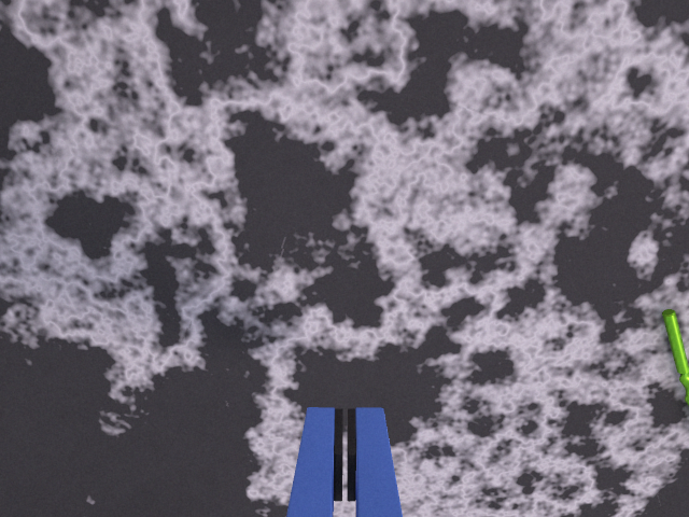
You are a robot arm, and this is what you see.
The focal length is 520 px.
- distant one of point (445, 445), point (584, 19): point (445, 445)
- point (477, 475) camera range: 17.9 centimeters
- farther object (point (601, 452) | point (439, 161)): point (601, 452)
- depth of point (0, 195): 13.9 centimeters
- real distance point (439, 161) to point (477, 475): 11.0 centimeters
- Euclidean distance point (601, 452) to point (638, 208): 8.6 centimeters
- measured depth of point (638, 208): 14.0 centimeters
